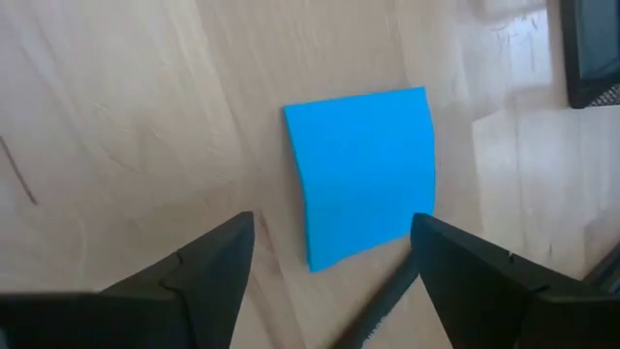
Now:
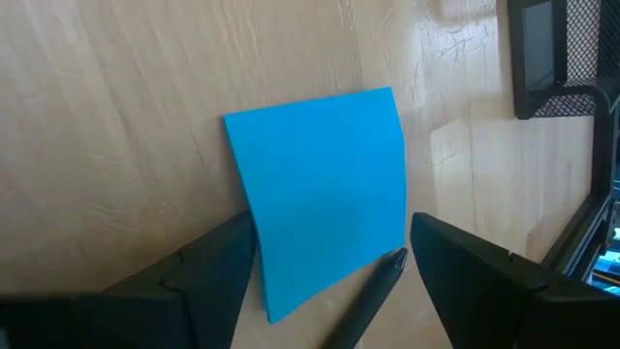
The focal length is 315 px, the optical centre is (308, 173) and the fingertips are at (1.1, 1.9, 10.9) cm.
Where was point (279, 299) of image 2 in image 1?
[322, 254]
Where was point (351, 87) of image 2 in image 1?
[393, 84]
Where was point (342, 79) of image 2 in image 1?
[386, 77]
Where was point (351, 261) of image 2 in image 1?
[383, 232]
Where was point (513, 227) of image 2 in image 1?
[569, 216]
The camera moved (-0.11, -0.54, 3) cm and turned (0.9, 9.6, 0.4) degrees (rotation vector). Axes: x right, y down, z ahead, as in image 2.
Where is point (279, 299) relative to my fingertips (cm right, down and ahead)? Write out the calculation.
In image 1: (322, 254)
Lens distortion: small
Without the rotation = (322, 254) rotated by (-0.9, -9.6, -0.4) degrees = (270, 260)
Disparity in y = 260 - 299 = -39 px
Pixels from centre = 260 - 173 = 87 px
Depth = (focal length * move down - pixels from centre * move ahead) / disparity = (315 * (-0.54) - 87 * 3) / (-39) = (-170.1 - 261) / (-39) = -431.1 / (-39) = 11.1 cm
Right of the camera = (x - centre x) * depth / focal length = (279 - 308) * 11.1 / 315 = -1.0 cm
Down from the camera = (y - centre y) * depth / focal length = (299 - 173) * 11.1 / 315 = 4.4 cm
From the fingertips = (right, down, depth) - fingertips = (-1.0, 4.4, 11.1) - (1.1, 1.9, 10.9) = (-2.1, 2.5, 0.2) cm
Would closing now pinch that exact spot? no
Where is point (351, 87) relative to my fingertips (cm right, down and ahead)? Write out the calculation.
In image 1: (393, 84)
Lens distortion: small, but there's too little parallax to triangulate reliably
Estimated depth ≈ 13.0 cm
Right of the camera = (x - centre x) * depth / focal length = (351 - 308) * 13.0 / 315 = 1.8 cm
Down from the camera = (y - centre y) * depth / focal length = (87 - 173) * 13.0 / 315 = -3.5 cm
From the fingertips = (right, down, depth) - fingertips = (1.8, -3.5, 13.0) - (1.1, 1.9, 10.9) = (0.7, -5.4, 2.1) cm
Would closing now pinch that exact spot? no
